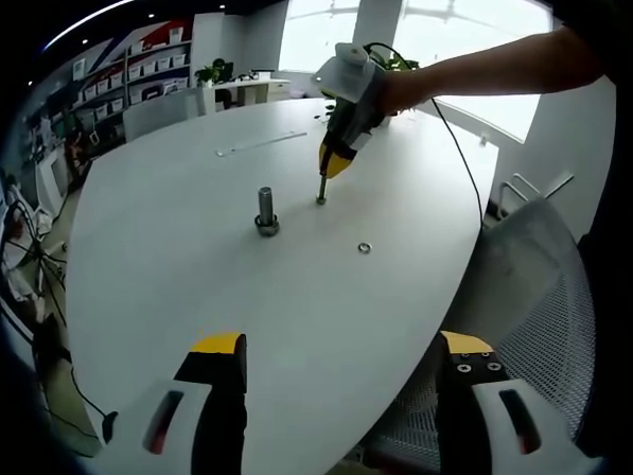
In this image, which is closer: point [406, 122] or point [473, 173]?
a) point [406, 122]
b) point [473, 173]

b) point [473, 173]

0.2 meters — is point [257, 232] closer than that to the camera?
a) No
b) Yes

a) No

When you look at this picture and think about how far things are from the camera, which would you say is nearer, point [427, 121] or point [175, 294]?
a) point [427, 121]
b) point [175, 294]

b) point [175, 294]

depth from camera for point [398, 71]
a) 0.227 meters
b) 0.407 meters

a) 0.227 meters

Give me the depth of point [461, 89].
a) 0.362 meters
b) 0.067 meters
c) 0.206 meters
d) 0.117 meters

c) 0.206 meters

